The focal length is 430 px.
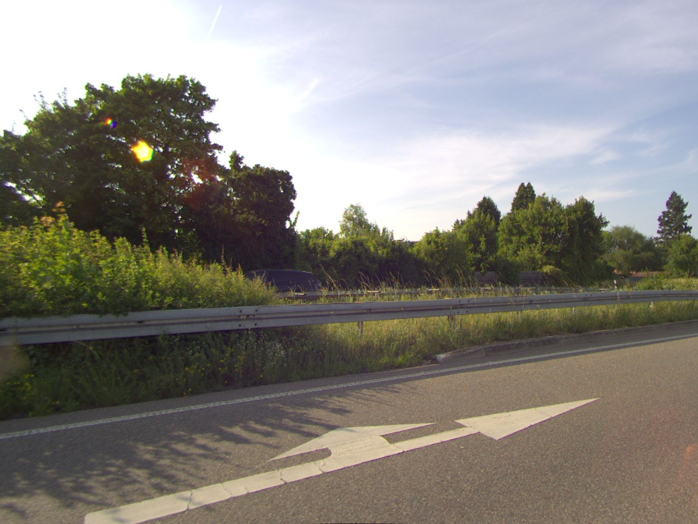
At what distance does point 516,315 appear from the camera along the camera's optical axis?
8241 millimetres

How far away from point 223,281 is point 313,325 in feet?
5.26

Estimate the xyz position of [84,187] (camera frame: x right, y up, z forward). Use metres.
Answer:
(-13.14, 3.55, 21.70)

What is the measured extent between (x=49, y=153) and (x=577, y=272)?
43231mm

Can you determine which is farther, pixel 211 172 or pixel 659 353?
pixel 211 172

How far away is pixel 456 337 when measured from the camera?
23.9ft

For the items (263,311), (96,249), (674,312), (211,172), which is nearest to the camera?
(263,311)

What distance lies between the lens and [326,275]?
1076 centimetres

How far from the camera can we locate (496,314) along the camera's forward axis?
798 cm

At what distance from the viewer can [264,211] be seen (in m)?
25.3

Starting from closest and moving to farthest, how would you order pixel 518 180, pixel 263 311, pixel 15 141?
1. pixel 263 311
2. pixel 15 141
3. pixel 518 180

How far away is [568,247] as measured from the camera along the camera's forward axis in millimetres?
42984

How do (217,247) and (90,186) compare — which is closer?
(90,186)

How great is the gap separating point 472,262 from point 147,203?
2915 cm

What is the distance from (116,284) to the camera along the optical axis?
220 inches

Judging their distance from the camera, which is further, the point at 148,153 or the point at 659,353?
the point at 148,153

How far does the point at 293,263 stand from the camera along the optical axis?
2702 centimetres

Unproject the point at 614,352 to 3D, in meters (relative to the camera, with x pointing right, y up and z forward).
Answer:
(4.49, -1.47, 7.15)

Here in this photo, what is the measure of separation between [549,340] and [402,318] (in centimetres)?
278

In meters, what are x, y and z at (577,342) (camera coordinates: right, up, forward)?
(4.31, -1.45, 7.99)

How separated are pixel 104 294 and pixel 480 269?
3429cm

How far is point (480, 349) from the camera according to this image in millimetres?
6997

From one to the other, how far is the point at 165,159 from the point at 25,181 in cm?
658
